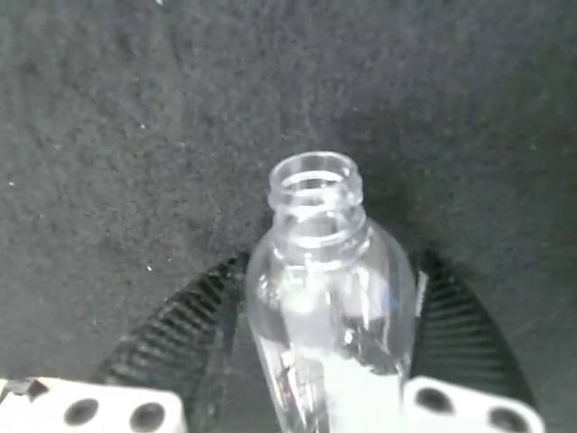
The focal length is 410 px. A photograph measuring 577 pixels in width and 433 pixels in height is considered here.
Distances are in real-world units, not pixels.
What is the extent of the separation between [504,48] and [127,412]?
0.332ft

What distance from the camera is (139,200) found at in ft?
0.39

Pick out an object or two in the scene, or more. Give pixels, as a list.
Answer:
- uncapped clear plastic bottle (325, 307)

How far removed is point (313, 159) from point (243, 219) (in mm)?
29

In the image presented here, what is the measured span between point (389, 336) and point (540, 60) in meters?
0.07

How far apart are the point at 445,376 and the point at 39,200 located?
0.12 meters

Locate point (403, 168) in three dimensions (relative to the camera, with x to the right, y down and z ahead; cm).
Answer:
(2.9, -1.0, 9.9)

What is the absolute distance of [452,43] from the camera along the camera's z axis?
0.08 meters

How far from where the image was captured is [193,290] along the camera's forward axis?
11.1 centimetres

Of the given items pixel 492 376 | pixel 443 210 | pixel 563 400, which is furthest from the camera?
pixel 563 400

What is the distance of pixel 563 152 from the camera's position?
91mm

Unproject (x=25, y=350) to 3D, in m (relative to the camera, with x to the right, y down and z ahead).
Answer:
(-0.110, 0.060, 0.176)

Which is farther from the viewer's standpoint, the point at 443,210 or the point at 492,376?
the point at 443,210

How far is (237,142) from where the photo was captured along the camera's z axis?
10.4 centimetres

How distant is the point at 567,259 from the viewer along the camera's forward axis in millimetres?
105

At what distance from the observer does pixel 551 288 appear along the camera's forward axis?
111mm

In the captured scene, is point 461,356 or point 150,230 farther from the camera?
point 150,230

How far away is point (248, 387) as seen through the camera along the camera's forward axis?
0.16 metres
